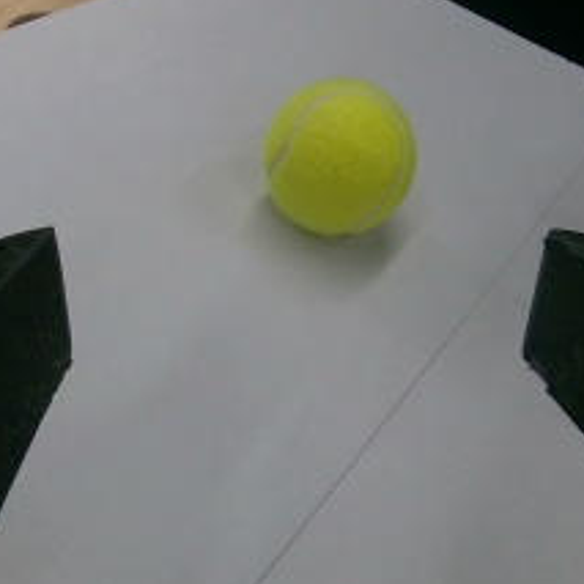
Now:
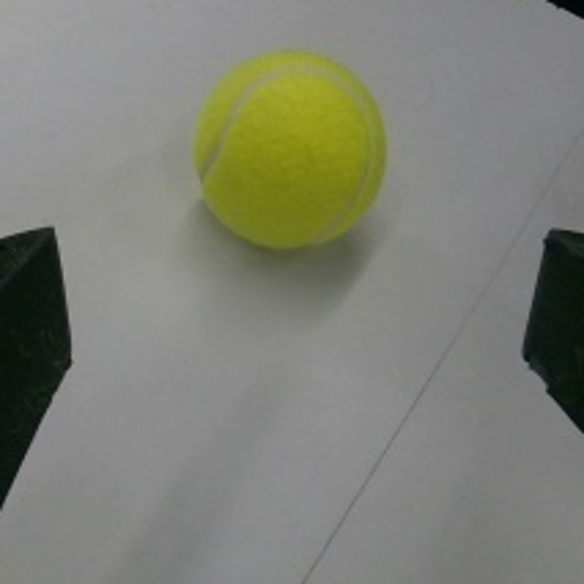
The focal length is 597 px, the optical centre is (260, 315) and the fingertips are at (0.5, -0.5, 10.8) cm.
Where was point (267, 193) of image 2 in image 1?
[321, 184]
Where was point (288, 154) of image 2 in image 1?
[340, 153]
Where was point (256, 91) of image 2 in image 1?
[317, 107]
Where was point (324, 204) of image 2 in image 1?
[366, 195]
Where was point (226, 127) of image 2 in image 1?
[293, 133]
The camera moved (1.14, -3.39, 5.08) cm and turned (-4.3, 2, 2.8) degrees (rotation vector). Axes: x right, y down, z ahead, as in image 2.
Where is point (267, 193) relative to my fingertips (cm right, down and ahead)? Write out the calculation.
In image 1: (321, 184)
Lens distortion: small
Without the rotation = (321, 184) rotated by (4.3, -2, -2.8) degrees = (293, 134)
Parallax in y = 134 - 193 = -59 px
Pixels from centre = 134 - 315 = -181 px
Depth = (focal length * move down - pixels from centre * move ahead) / parallax = (597 * (-3.39) - (-181) * 5.08) / (-59) = (-2023.83 - (-919.48)) / (-59) = -1104.35 / (-59) = 18.7 cm
Right of the camera = (x - centre x) * depth / focal length = (267 - 260) * 18.7 / 597 = 0.2 cm
Down from the camera = (y - centre y) * depth / focal length = (193 - 315) * 18.7 / 597 = -3.8 cm
From the fingertips = (right, down, depth) - fingertips = (0.2, -3.8, 18.7) - (0.5, -0.5, 10.8) = (-0.3, -3.3, 7.9) cm
Between the fingers? no
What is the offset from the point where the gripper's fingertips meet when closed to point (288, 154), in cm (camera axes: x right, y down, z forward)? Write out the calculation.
In image 1: (340, 153)
Lens distortion: small
Without the rotation = (340, 153) rotated by (4.3, -2, -2.8) degrees = (311, 101)
Parallax in y = 101 - 154 = -53 px
Pixels from centre = 101 - 315 = -214 px
Depth = (focal length * move down - pixels from centre * move ahead) / parallax = (597 * (-3.39) - (-214) * 5.08) / (-53) = (-2023.83 - (-1087.12)) / (-53) = -936.71 / (-53) = 17.7 cm
Right of the camera = (x - centre x) * depth / focal length = (288 - 260) * 17.7 / 597 = 0.8 cm
Down from the camera = (y - centre y) * depth / focal length = (154 - 315) * 17.7 / 597 = -4.8 cm
From the fingertips = (right, down, depth) - fingertips = (0.8, -4.8, 17.7) - (0.5, -0.5, 10.8) = (0.3, -4.3, 6.9) cm
Between the fingers? no
